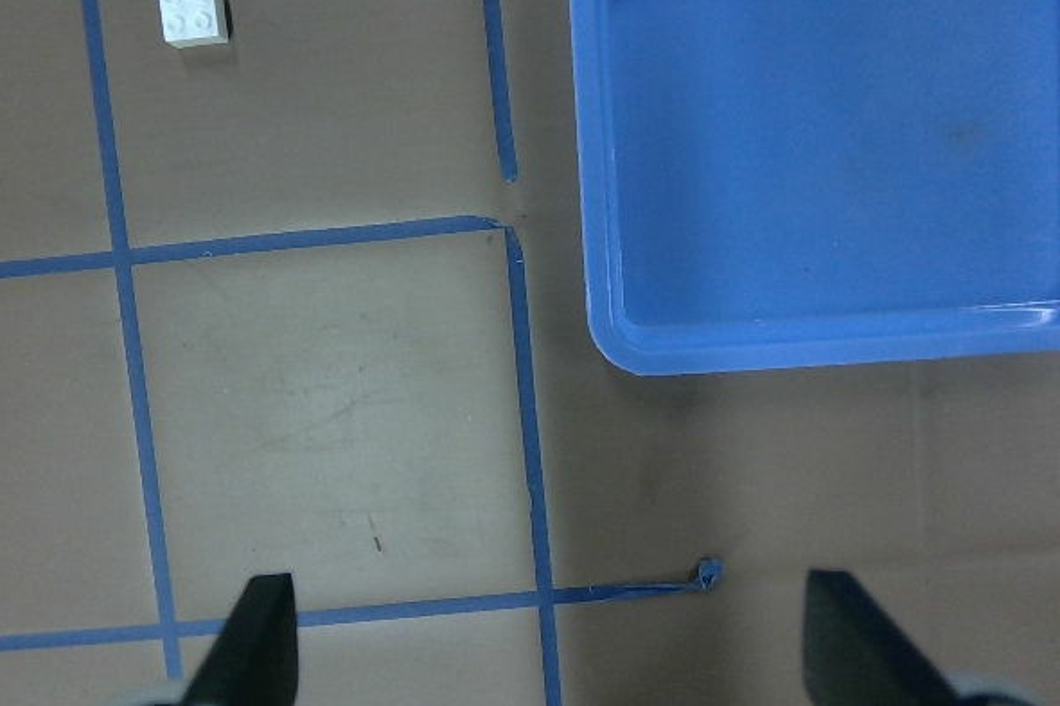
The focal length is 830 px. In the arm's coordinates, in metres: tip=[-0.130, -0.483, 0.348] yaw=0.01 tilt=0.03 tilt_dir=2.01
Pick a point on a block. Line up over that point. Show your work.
Block: at (191, 8)
Spot straight below the gripper: (518, 330)
Gap right in the image: about -0.188 m
Gap up in the image: about 0.192 m
Image right, in the arm's axes = (cos(yaw), sin(yaw)) = (cos(0.01), sin(0.01)) = (1.000, 0.010)
Image up, in the arm's axes = (-sin(yaw), cos(yaw)) = (-0.010, 1.000)
Move = gap right * image right + gap up * image up = -0.188 * (1.000, 0.010) + 0.192 * (-0.010, 1.000) = (-0.190, 0.190) m
New position = tip + move = (-0.130, -0.483) + (-0.190, 0.190) = (-0.320, -0.293) m
Distance to move = sqrt((-0.190)^2 + 0.190^2) = 0.269 m
Already lined up (within 0.02 m)? 0.269 >= 0.02, so no
